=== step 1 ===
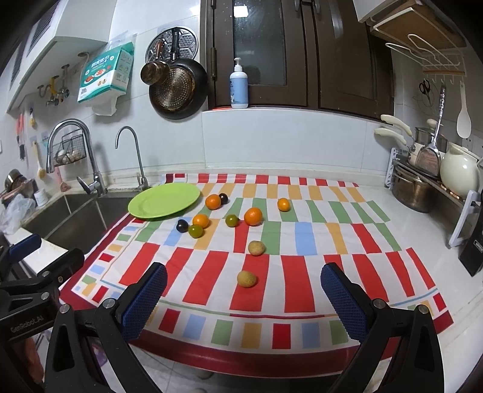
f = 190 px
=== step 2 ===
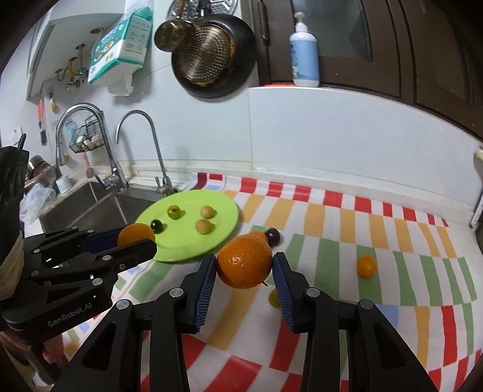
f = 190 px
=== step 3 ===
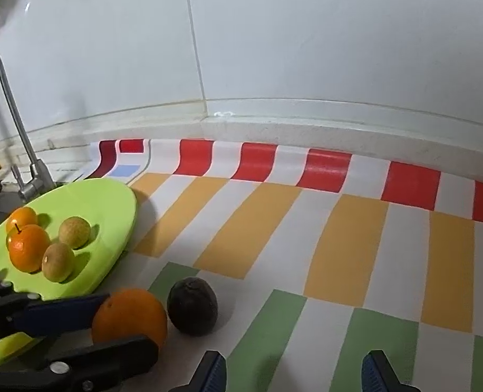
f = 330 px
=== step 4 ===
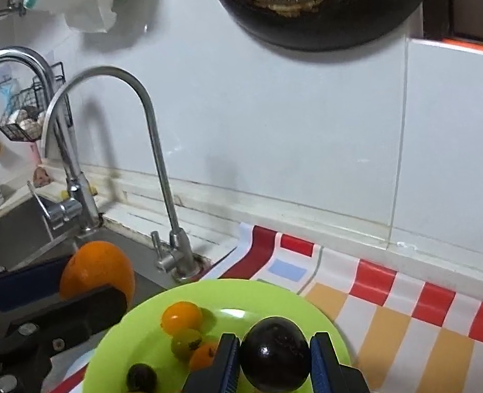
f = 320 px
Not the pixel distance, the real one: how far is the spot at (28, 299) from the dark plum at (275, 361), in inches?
From the spot at (28, 299) to the dark plum at (275, 361) it is 5.1 inches.
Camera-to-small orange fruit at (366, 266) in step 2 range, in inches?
The estimated depth of the small orange fruit at (366, 266) in step 2 from the camera is 8.6 inches.
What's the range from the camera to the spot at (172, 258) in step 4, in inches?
The distance between the lens and the spot at (172, 258) in step 4 is 14.1 inches.
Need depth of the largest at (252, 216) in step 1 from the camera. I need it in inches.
The photo places the largest at (252, 216) in step 1 at a depth of 15.4 inches.
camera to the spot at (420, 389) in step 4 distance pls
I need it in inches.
The spot at (420, 389) in step 4 lies at roughly 7.3 inches from the camera.
